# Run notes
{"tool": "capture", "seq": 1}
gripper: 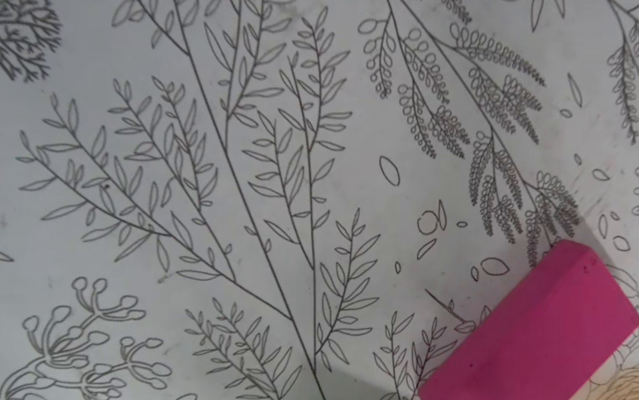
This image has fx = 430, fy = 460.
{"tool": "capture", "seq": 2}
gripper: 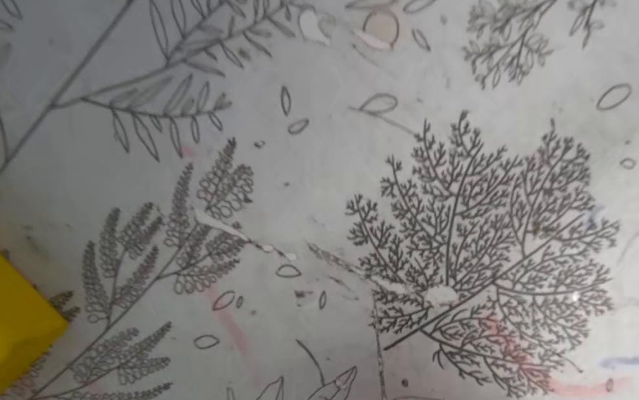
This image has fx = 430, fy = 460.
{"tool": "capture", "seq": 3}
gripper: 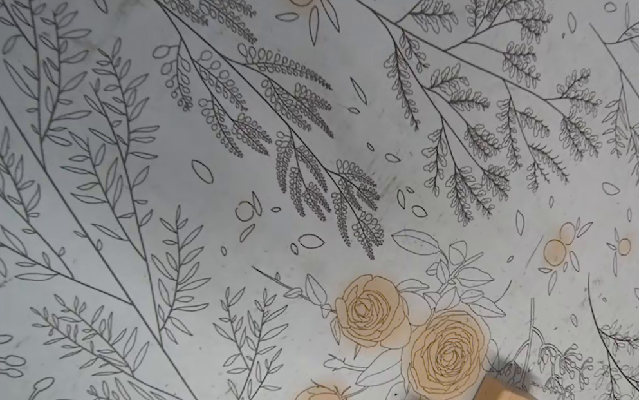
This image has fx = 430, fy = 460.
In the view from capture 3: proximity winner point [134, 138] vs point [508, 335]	Point [134, 138]
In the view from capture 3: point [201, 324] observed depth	151 mm
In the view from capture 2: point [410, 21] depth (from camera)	92 mm
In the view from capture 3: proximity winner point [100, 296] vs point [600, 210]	Point [100, 296]
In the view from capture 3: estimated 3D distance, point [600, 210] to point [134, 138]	185 mm
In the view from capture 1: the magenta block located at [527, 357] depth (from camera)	105 mm
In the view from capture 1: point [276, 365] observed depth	116 mm
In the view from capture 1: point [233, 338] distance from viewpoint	115 mm
